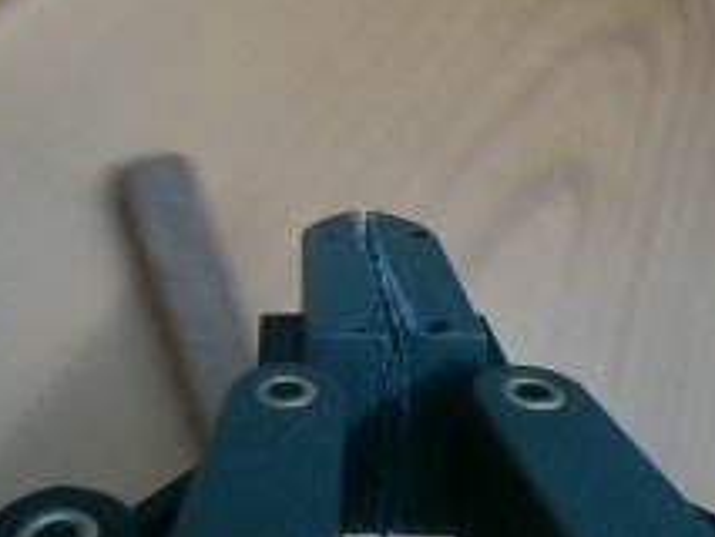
- the point at <669, 95> depth (from camera): 0.232 m.
- the point at <498, 139> depth (from camera): 0.196 m.
- the point at <575, 166> depth (from camera): 0.202 m.
- the point at <518, 31> depth (from camera): 0.220 m.
- the point at <105, 461> depth (from camera): 0.127 m.
